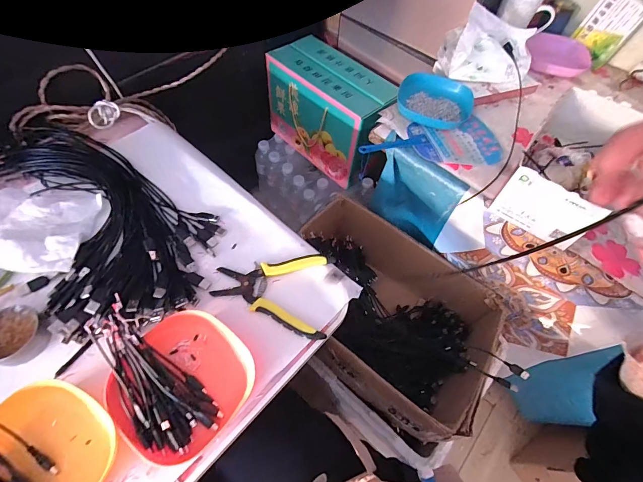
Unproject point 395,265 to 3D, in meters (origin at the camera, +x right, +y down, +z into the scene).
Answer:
(0.177, 0.059, 0.798)

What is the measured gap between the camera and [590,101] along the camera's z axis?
0.542m

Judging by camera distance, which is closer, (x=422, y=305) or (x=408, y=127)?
(x=408, y=127)

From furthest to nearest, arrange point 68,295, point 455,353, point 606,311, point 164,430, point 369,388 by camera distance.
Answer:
point 455,353 > point 369,388 > point 606,311 > point 68,295 > point 164,430

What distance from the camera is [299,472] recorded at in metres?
0.412

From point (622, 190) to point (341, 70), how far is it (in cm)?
74.3

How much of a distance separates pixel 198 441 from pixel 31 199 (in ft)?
1.404

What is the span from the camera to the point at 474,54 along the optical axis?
63.9 centimetres

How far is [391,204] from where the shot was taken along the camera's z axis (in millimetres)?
731

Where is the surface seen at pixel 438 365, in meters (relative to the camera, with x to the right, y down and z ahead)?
(0.243, 0.260, 0.694)

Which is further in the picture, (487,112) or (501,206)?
(487,112)

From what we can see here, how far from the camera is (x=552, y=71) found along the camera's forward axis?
2.374ft

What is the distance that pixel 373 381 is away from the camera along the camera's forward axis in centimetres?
58.9

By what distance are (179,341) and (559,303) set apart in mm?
593

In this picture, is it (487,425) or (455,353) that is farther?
(487,425)

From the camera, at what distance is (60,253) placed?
1.449 ft

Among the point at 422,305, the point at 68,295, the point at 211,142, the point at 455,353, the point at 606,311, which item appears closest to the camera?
the point at 68,295

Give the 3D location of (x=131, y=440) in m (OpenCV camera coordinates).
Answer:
(-0.188, 0.198, 0.330)

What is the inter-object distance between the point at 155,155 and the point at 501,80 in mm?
665

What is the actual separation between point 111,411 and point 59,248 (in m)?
0.235

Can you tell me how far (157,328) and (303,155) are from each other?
69.8 centimetres

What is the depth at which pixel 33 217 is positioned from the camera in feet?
1.562

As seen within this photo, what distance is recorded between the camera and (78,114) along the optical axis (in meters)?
0.568
